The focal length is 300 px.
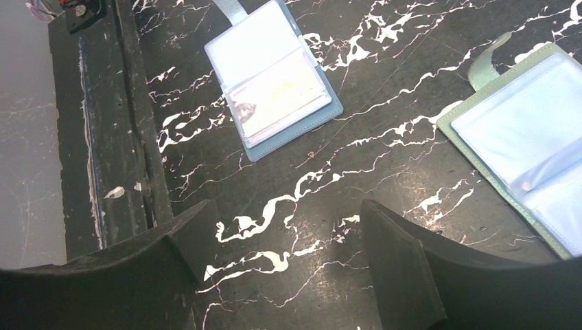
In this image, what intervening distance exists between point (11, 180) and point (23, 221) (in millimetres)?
75

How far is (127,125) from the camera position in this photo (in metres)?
0.37

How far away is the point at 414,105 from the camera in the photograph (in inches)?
10.16

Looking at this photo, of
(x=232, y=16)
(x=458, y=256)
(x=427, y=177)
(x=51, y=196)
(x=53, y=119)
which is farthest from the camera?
(x=53, y=119)

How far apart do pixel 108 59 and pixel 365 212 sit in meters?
0.43

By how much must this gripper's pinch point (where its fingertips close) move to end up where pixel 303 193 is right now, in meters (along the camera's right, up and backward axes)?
(0.013, -0.004, -0.124)

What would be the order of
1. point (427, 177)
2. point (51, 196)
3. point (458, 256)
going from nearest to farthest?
point (458, 256) → point (427, 177) → point (51, 196)

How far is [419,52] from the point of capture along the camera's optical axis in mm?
267

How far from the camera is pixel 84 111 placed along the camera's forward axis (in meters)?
0.40

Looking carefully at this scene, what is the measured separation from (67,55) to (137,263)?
0.51 meters

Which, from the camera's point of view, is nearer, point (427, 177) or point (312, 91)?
point (427, 177)

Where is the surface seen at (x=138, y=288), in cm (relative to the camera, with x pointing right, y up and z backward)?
(-3.8, -3.0, -7.4)

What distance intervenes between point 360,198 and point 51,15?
1.887ft

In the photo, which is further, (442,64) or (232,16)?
(232,16)

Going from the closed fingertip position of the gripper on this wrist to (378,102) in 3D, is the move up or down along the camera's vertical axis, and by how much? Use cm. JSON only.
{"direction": "up", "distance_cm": 7.8}

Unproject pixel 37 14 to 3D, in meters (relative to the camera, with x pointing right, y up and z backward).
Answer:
(-0.424, 0.255, -0.492)

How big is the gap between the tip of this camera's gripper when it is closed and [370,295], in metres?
0.14

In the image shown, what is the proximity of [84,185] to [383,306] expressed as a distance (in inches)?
15.33

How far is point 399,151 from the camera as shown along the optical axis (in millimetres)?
254

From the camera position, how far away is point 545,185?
209mm

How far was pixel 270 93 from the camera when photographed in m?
0.29

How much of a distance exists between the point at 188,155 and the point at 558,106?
1.085 ft

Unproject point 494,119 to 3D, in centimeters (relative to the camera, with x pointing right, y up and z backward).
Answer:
(15.8, 3.8, -22.9)

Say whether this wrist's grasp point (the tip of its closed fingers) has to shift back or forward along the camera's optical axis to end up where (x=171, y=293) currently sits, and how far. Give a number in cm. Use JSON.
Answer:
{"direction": "back", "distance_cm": 5.6}

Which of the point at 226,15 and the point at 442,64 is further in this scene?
the point at 226,15

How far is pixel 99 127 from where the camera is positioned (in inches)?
15.25

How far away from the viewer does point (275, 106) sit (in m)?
0.29
